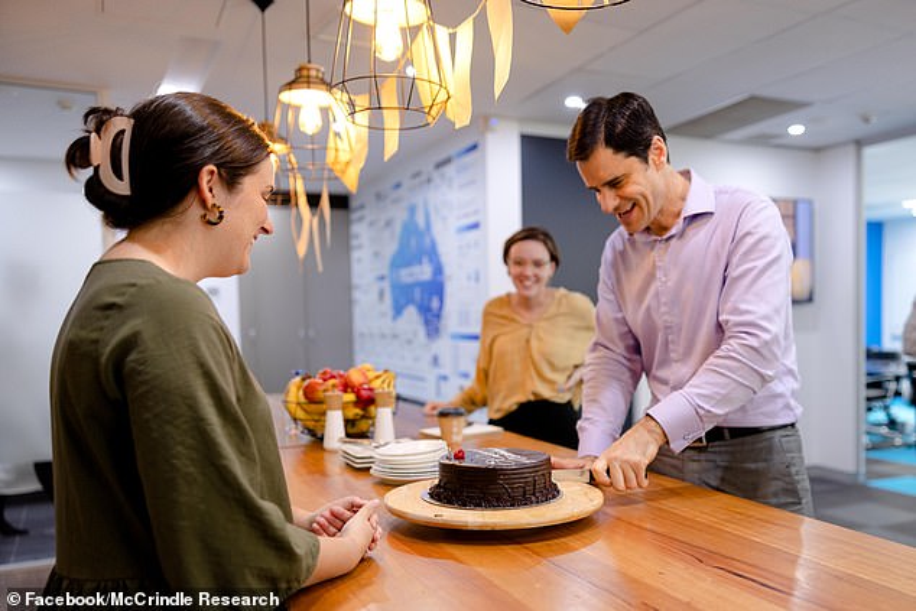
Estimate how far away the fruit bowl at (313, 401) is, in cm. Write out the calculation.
Edge pixels: (283, 394), (395, 390)
Physical size ≈ 37.3 cm
Size in the image = √((395 − 283)² + (394 − 390)²) = 112 px
Focal length ≈ 720 px
Depth = focal length × physical size / size in the image = 720 × 37.3 / 112 = 239.8 cm
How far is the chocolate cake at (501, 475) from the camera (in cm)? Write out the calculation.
Edge pixels: (427, 492), (559, 491)
Physical size ≈ 25.6 cm
Size in the image = √((559 − 427)² + (492 − 491)²) = 132 px
Depth = focal length × physical size / size in the image = 720 × 25.6 / 132 = 139.6 cm
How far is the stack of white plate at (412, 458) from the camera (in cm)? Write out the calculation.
Edge pixels: (373, 452), (447, 452)
Physical size ≈ 18.2 cm
Size in the image = 447 − 373 = 74 px
Depth = focal length × physical size / size in the image = 720 × 18.2 / 74 = 177.1 cm
